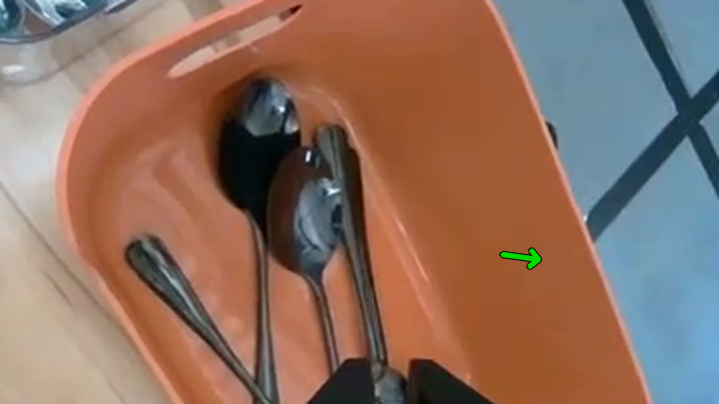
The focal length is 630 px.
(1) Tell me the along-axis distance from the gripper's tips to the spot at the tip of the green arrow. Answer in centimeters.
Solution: 19.6cm
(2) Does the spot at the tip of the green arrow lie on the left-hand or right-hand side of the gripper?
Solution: Right
